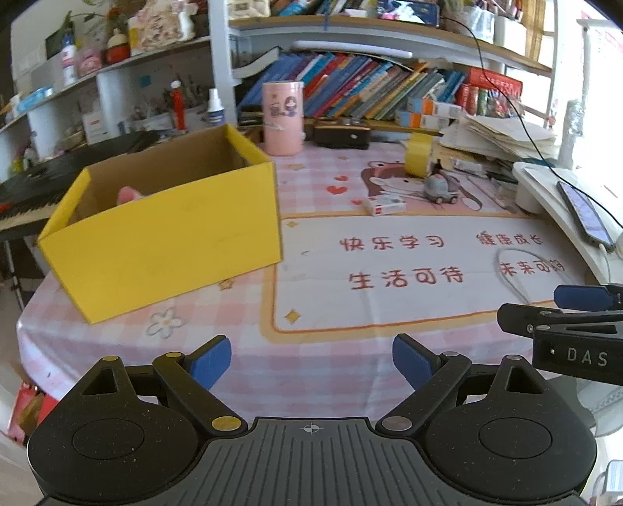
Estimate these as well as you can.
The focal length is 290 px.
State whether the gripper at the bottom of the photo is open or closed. The gripper is open.
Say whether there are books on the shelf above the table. Yes, there is a row of books on the shelf.
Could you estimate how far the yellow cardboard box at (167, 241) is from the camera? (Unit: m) 0.243 meters
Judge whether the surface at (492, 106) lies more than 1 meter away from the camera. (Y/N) N
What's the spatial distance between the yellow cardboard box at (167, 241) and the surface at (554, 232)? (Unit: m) 0.581 meters
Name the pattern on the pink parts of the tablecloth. Checked gingham pattern
